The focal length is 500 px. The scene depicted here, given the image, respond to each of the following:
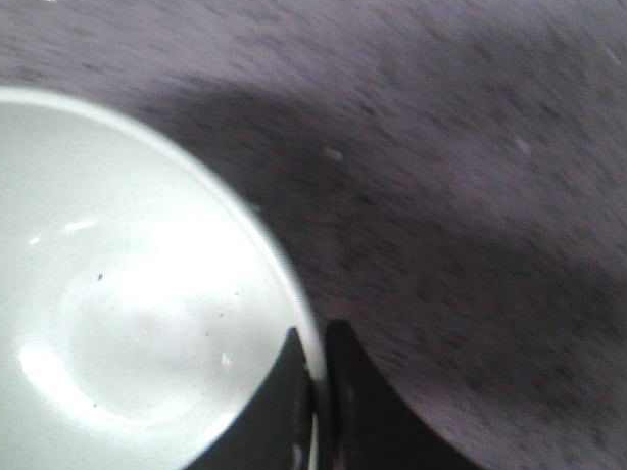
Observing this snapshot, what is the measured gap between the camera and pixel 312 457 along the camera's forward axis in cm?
9.2

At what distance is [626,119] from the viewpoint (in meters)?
0.17

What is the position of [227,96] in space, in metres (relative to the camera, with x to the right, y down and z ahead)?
(-0.032, -0.051, 0.186)

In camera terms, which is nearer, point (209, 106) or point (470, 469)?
point (470, 469)

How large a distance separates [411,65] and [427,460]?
14.6 centimetres

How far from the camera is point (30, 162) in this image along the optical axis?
127mm

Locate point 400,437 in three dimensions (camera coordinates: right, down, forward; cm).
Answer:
(1.2, 2.8, 7.0)

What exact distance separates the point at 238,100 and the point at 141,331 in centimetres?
8.9

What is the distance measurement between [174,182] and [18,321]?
6.6 centimetres

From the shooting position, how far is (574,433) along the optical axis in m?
0.18

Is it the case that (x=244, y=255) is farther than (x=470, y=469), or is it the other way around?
(x=244, y=255)

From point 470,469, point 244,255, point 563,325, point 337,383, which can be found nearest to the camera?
point 470,469

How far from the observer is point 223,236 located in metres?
0.13

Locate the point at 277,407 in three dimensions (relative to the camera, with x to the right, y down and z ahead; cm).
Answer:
(-0.6, 2.7, 8.0)

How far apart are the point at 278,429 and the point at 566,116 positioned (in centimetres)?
15.3

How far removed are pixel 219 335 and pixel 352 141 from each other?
8.4cm

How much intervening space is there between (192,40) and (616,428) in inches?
8.05

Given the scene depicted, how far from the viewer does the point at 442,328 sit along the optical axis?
18.1 centimetres

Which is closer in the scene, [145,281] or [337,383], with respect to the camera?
[337,383]

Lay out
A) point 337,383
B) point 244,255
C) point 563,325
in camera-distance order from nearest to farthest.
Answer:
1. point 337,383
2. point 244,255
3. point 563,325

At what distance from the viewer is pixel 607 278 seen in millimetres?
175

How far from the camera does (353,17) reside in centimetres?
18.0

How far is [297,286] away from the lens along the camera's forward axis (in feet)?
0.51
